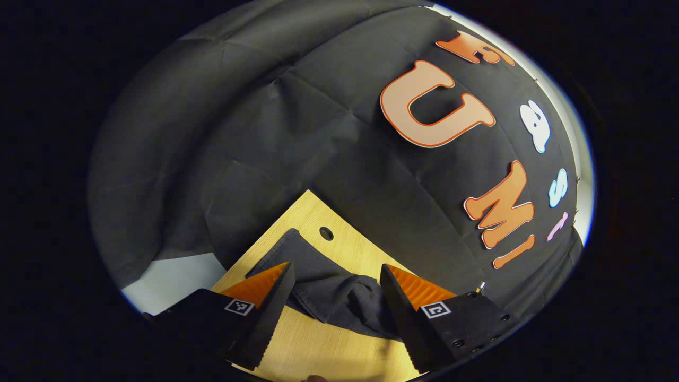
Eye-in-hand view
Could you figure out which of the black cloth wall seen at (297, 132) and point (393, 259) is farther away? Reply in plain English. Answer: It's point (393, 259).
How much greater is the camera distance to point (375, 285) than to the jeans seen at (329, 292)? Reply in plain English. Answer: I'd say 0.153 m.
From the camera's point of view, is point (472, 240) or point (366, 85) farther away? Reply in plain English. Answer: Point (472, 240).
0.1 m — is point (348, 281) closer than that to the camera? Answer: no
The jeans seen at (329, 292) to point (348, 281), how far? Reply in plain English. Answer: roughly 0.067 m
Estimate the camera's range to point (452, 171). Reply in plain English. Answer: About 0.475 m.
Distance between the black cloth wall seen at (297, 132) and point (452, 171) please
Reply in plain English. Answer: Roughly 0.572 m in a straight line.
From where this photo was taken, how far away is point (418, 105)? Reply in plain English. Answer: It's about 0.436 m away.
